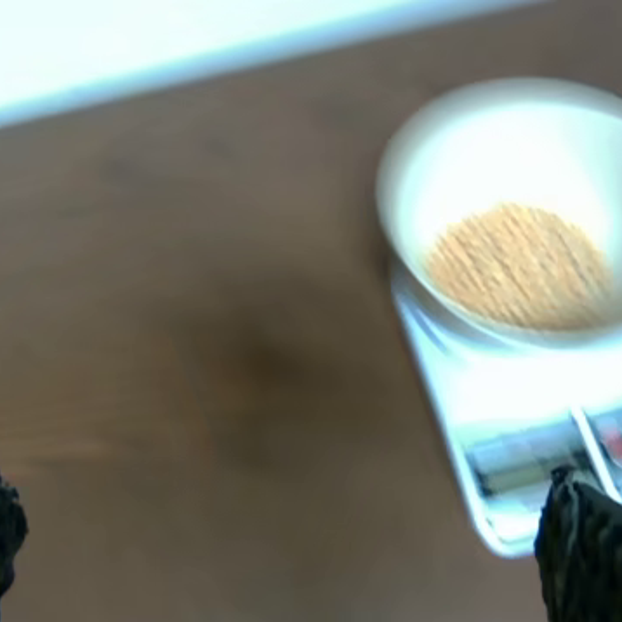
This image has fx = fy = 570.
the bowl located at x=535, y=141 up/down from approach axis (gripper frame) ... 0.015 m up.
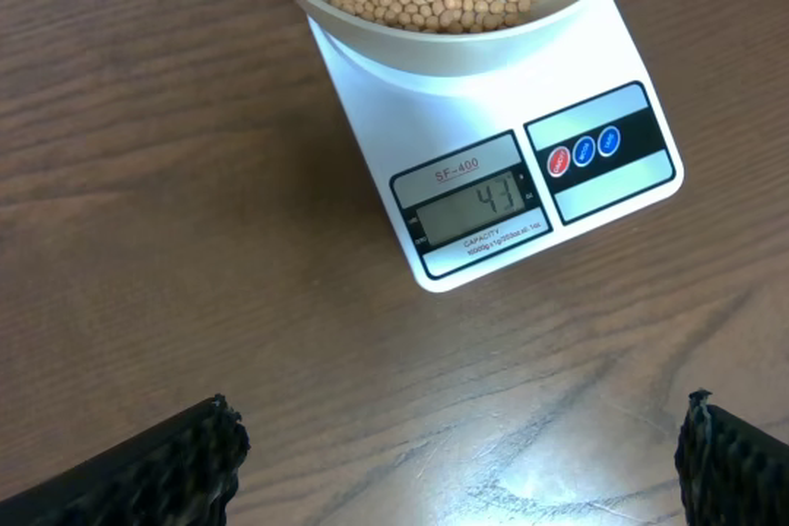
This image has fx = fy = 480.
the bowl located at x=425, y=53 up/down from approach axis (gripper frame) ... 0.065 m up.
